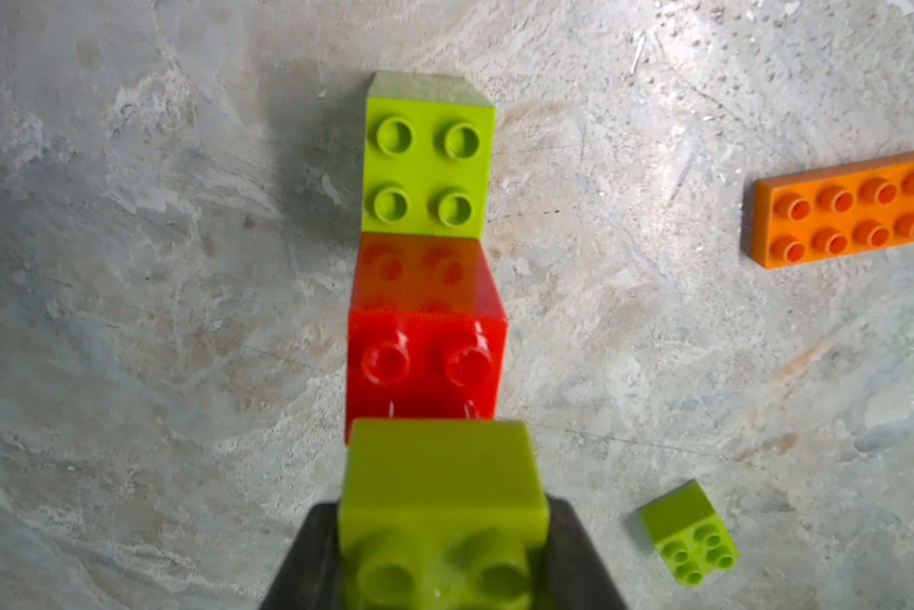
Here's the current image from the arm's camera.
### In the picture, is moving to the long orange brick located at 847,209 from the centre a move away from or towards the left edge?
away from

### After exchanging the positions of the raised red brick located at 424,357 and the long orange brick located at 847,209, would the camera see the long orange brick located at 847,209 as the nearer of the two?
yes

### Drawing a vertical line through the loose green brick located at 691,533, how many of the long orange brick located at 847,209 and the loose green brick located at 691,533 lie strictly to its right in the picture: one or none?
one

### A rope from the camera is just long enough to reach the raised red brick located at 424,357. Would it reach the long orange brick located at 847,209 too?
no

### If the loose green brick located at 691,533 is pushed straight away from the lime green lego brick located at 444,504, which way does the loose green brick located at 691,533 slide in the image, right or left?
right

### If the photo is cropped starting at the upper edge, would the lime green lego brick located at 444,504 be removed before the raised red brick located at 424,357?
no

